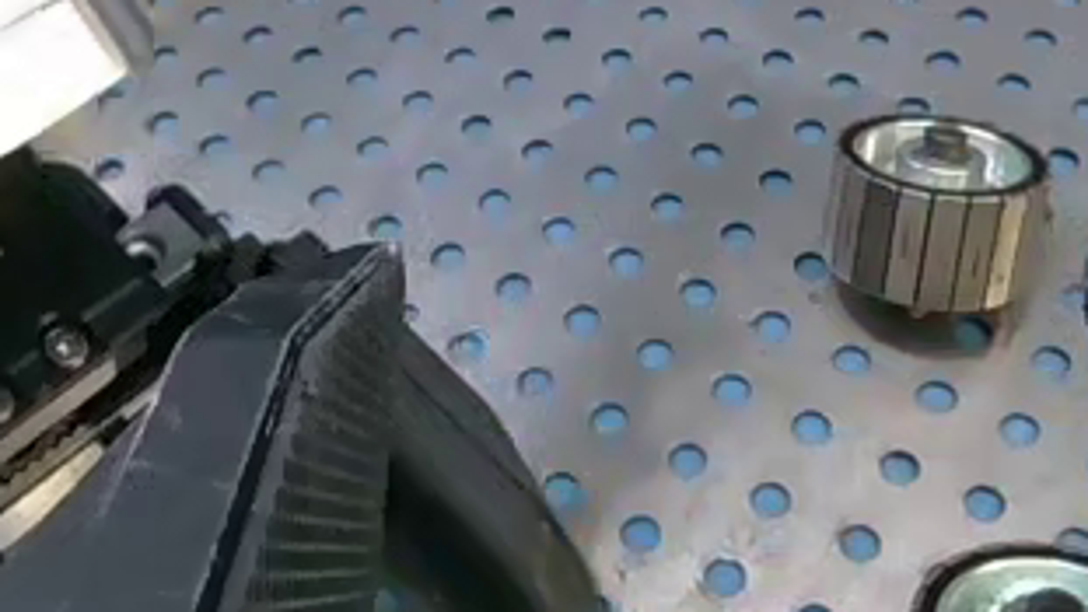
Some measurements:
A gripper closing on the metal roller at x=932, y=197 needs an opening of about 3.6 cm.
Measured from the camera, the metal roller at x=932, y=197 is 22.1 cm away.
